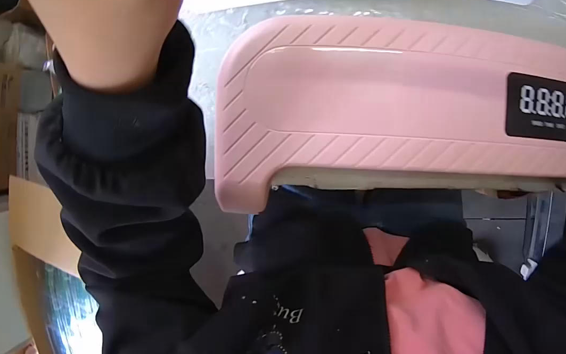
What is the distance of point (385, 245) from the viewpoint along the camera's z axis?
412mm

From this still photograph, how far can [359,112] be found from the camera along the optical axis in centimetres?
26.2

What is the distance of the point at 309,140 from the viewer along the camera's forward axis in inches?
10.80

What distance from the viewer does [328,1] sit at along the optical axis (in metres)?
0.302

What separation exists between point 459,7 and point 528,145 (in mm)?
164

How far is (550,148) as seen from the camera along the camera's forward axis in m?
0.235

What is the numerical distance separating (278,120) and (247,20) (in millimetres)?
128

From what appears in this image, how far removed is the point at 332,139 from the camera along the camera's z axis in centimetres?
27.1

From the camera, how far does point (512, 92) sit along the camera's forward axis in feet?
0.764

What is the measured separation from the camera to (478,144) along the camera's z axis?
0.814 ft

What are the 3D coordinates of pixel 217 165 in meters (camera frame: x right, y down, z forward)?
(-0.060, -0.011, 0.298)

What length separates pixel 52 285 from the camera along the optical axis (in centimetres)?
91.1

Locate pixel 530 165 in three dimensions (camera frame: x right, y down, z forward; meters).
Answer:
(0.230, -0.009, 0.243)

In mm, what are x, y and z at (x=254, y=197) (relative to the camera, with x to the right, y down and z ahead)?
(-26, 19, 296)
